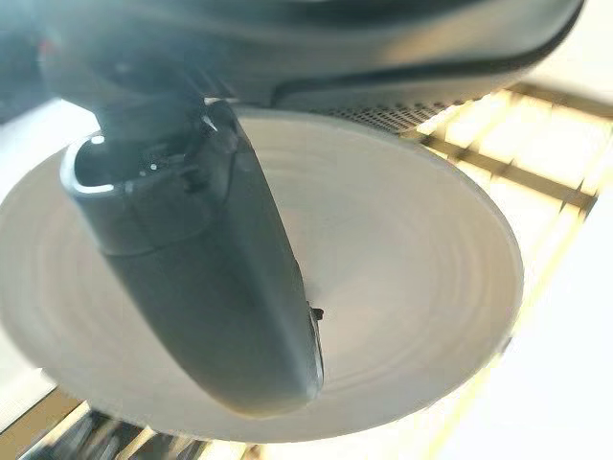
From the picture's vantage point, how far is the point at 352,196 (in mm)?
114

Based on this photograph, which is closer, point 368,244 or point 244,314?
point 244,314

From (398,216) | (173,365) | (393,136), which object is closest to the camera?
(393,136)

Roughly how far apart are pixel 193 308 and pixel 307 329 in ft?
0.110

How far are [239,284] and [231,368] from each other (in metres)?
0.024

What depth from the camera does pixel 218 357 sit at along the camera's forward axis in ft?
0.225

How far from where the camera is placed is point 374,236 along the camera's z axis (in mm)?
127

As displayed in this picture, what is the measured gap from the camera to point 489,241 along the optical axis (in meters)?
0.119

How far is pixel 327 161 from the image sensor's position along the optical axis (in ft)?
0.303

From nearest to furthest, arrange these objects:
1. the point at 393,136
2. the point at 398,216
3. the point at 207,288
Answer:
the point at 207,288, the point at 393,136, the point at 398,216

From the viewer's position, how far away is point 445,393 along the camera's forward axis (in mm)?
169

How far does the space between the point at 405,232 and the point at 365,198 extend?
25 mm

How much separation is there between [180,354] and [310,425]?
6.10 inches

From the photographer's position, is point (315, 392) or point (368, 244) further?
point (368, 244)

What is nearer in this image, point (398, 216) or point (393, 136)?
point (393, 136)

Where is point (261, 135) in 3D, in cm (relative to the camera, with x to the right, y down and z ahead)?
(-1.2, -2.9, 8.1)

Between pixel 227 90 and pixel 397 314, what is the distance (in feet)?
0.437

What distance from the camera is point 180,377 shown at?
0.168 m

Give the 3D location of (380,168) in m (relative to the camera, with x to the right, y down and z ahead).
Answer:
(0.025, -0.024, 0.095)

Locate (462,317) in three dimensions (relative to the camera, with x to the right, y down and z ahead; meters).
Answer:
(0.081, 0.040, 0.150)

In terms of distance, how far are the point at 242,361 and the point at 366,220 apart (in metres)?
0.077

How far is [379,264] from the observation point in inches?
5.32

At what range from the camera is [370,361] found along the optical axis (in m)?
0.173
